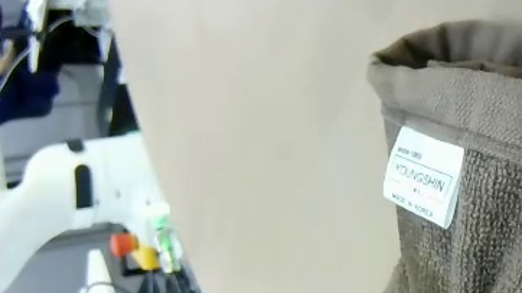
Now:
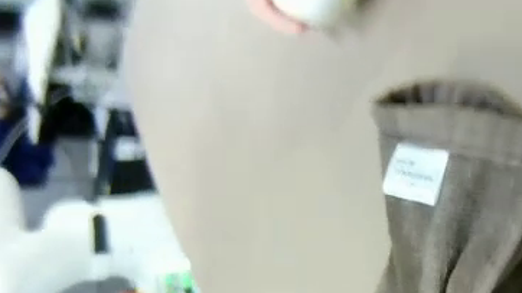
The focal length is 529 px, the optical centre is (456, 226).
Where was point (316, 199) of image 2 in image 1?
[312, 164]
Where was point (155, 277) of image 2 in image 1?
[145, 220]
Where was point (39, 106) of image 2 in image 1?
[37, 33]
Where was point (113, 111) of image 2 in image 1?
[112, 36]
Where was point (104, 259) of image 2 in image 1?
[88, 210]
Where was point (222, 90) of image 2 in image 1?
[205, 21]
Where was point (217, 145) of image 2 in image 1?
[199, 86]
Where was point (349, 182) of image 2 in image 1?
[354, 147]
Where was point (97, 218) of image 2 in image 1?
[80, 169]
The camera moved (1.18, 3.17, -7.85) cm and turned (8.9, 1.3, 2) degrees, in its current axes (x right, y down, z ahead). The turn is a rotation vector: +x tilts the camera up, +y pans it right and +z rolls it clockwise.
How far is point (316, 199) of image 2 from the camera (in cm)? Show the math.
Same point in image 1: (312, 164)
Lens distortion: small
With the camera's turn undone = (312, 164) rotated by (-8.9, -1.3, -2) degrees = (299, 252)
Shift in y = 252 − 199 = 53 px
Pixels from centre = 252 − 226 = 26 px
Depth = (focal length × move down − pixels from centre × move ahead) / shift = (529 × 3.17 − 26 × (-7.85)) / 53 = (1676.93 − (-204.1)) / 53 = 1881.03 / 53 = 35.5 cm
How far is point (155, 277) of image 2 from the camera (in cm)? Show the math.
Same point in image 1: (145, 220)
Lens distortion: too large to triangulate
Estimated depth ≈ 69.2 cm
